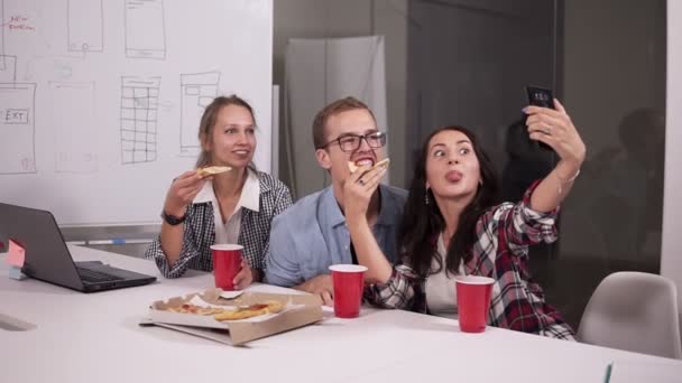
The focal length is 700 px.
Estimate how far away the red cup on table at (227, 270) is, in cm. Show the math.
Endpoints: (227, 244), (227, 291)
Actual size ≈ 13.3 cm
Apparent size = 291 - 244 = 47 px
Depth = focal length * actual size / apparent size = 700 * 13.3 / 47 = 198.1 cm
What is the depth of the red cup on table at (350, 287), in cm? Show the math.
Endpoints: (347, 264), (347, 318)
Actual size ≈ 13.0 cm
Apparent size = 318 - 264 = 54 px
Depth = focal length * actual size / apparent size = 700 * 13.0 / 54 = 168.5 cm
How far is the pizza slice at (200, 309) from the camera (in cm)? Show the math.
Endpoints: (171, 307), (222, 312)
Actual size ≈ 11.9 cm
Apparent size = sqrt((222 - 171)^2 + (312 - 307)^2) = 51 px
Depth = focal length * actual size / apparent size = 700 * 11.9 / 51 = 163.3 cm
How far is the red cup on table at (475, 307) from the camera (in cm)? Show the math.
Endpoints: (475, 275), (475, 333)
Actual size ≈ 12.7 cm
Apparent size = 333 - 275 = 58 px
Depth = focal length * actual size / apparent size = 700 * 12.7 / 58 = 153.3 cm
